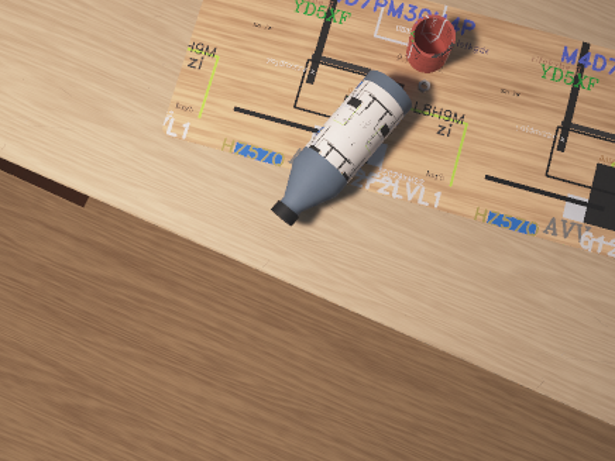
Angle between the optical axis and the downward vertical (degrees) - 8°
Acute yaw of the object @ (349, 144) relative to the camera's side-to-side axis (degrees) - 50°
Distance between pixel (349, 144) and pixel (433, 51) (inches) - 7 in
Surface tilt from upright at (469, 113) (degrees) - 90°
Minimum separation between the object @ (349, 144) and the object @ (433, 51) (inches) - 2 in
